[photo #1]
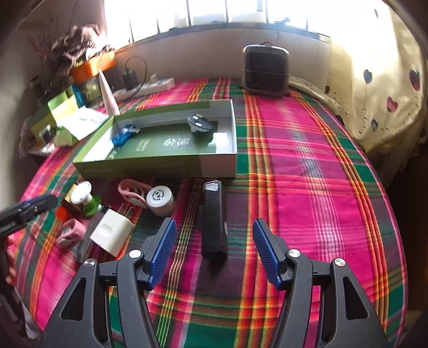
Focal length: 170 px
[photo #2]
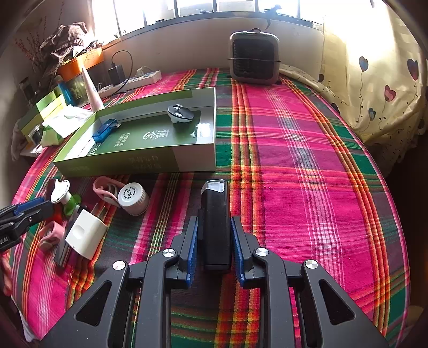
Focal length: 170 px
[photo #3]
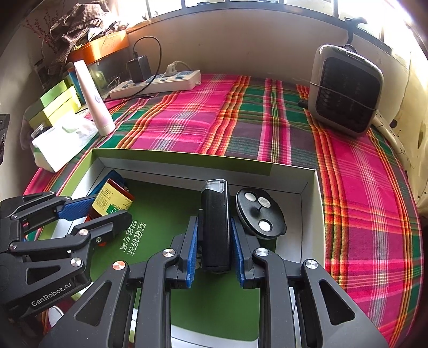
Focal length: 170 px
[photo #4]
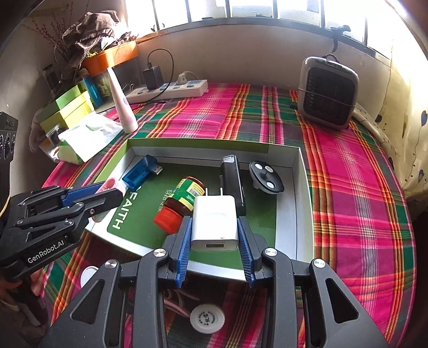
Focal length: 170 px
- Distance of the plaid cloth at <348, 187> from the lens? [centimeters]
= 17.0
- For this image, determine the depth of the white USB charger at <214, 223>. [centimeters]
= 11.1
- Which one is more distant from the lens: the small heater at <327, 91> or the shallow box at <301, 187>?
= small heater
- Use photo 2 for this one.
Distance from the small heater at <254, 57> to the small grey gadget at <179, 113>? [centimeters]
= 23.7
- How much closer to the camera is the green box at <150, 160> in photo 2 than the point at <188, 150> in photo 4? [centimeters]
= 6.0
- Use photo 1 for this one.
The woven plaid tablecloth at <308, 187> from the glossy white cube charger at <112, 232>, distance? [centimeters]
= 21.2
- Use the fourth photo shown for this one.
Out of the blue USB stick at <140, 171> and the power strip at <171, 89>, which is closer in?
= blue USB stick
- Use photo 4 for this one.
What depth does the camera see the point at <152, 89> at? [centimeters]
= 40.6
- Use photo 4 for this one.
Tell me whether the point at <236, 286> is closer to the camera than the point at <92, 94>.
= yes
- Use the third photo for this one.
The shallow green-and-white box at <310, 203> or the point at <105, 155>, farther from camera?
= point at <105, 155>
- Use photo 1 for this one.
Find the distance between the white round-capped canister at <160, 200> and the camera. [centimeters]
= 15.3
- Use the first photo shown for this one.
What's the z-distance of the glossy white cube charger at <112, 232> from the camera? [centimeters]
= 12.9
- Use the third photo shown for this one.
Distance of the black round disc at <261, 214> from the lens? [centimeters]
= 11.3
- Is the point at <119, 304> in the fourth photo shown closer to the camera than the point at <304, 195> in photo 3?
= yes
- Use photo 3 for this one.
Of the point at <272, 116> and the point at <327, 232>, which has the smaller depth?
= point at <327, 232>
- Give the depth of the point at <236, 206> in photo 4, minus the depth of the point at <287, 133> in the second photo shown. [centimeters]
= -5.7
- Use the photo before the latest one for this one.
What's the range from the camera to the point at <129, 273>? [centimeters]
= 6.5
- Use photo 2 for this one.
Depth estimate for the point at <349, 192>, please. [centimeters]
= 13.3
